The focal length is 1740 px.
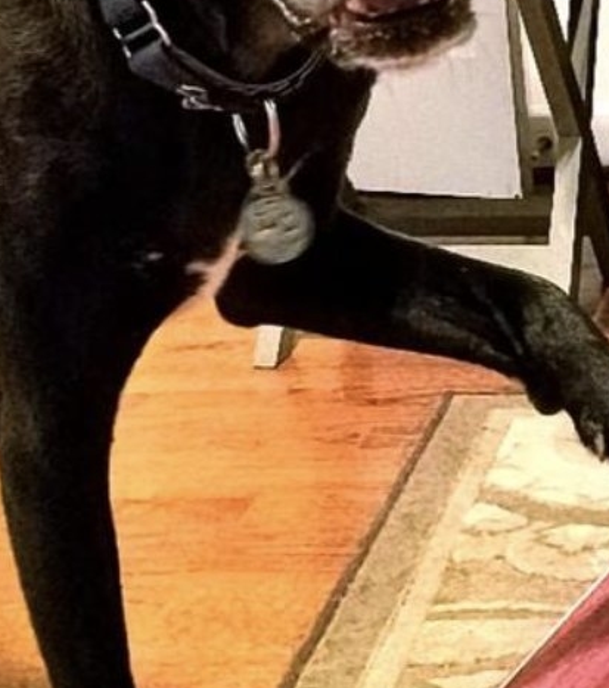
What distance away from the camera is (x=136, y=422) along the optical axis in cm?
231

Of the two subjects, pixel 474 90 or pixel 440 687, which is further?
pixel 474 90

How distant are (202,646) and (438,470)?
45 cm

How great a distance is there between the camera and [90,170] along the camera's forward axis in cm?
110

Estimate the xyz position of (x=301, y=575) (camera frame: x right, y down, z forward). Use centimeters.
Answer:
(0, 24, 179)

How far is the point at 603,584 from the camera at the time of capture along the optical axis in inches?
47.5

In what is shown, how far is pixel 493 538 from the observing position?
1.81 m

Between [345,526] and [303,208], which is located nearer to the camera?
[303,208]

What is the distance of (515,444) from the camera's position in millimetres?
2074

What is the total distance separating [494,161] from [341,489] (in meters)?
0.95

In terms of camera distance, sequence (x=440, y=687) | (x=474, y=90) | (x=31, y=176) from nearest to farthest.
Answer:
1. (x=31, y=176)
2. (x=440, y=687)
3. (x=474, y=90)

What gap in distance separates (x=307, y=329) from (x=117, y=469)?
2.82ft

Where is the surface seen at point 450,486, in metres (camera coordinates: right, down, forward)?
(0.16, 0.16, 1.96)

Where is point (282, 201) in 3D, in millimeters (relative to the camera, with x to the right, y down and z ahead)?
(-15, -98, 1190)

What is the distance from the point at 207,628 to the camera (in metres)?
1.70

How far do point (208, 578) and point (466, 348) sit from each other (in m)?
0.64

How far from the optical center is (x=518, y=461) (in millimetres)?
2014

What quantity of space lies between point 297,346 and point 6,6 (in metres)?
1.45

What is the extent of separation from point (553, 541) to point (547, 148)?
56.6 inches

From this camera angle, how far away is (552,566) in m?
1.73

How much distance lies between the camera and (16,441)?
3.77ft

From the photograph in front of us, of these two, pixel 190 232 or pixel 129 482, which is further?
pixel 129 482

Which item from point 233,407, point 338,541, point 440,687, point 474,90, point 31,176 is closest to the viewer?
point 31,176
